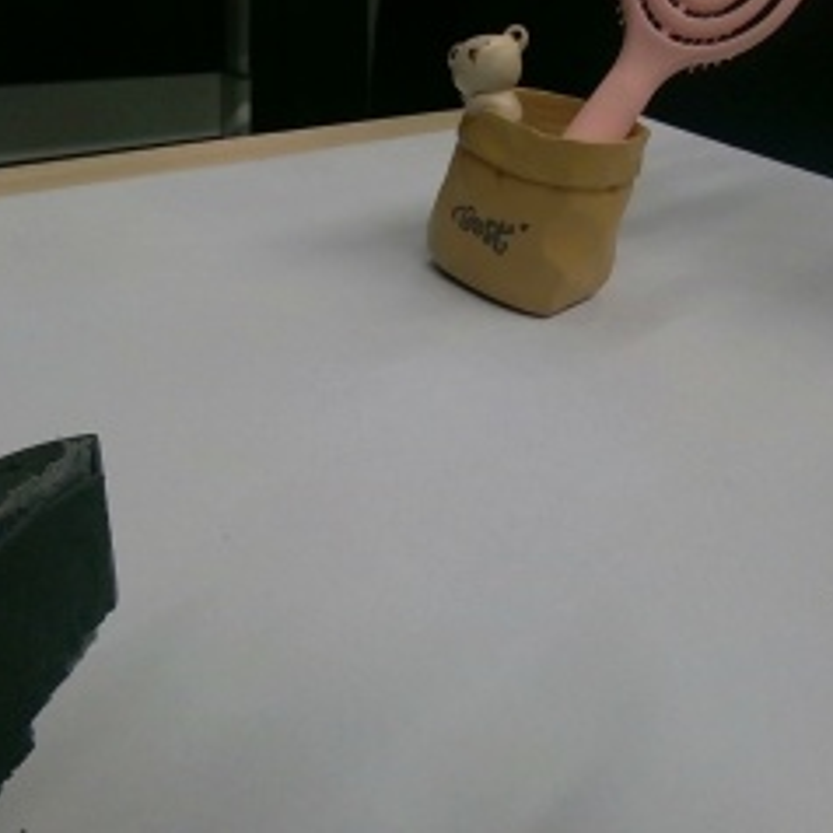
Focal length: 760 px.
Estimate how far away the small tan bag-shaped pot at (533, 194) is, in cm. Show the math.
Actual size ≈ 7.6 cm
Edges: (448, 172), (618, 227)
Size in pixels = √((618 − 448)² + (227 − 172)²) = 179 px
Depth = focal length × actual size / size in pixels = 760 × 7.6 / 179 = 32.3 cm
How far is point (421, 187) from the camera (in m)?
0.456
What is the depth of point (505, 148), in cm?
30.2
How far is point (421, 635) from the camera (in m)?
0.185
